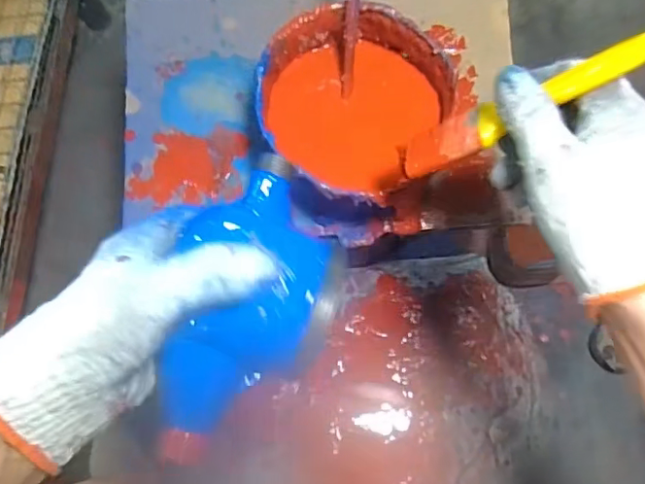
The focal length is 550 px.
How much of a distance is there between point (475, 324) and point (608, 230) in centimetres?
43.8

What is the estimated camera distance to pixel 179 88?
541mm

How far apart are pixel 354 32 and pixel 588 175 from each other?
0.25m

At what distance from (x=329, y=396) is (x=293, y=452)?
8.0 centimetres

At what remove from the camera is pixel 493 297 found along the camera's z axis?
689 millimetres

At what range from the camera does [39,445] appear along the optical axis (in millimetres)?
231

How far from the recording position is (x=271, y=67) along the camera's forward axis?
0.46 m

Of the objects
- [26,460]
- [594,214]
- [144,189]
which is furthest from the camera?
[144,189]

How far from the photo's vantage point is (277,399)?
2.231 feet

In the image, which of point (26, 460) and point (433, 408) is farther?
point (433, 408)

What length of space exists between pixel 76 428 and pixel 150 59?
39.8 centimetres

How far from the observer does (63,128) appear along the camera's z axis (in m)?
0.83

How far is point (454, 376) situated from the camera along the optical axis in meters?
0.68

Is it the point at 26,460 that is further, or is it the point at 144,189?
the point at 144,189

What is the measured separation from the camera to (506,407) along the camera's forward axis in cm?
65.7

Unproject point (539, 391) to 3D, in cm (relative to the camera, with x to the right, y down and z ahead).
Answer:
(26.5, 18.2, 66.0)

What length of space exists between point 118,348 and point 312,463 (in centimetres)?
49.3

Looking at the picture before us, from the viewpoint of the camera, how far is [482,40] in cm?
53.6

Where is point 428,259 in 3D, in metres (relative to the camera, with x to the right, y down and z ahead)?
(0.141, 0.023, 0.723)

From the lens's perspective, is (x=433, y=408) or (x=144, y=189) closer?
(x=144, y=189)

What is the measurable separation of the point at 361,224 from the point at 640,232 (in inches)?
10.56

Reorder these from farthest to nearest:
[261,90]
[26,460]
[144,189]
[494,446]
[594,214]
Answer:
[494,446]
[144,189]
[261,90]
[594,214]
[26,460]

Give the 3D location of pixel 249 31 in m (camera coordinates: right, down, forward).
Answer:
(-0.071, -0.206, 0.545)
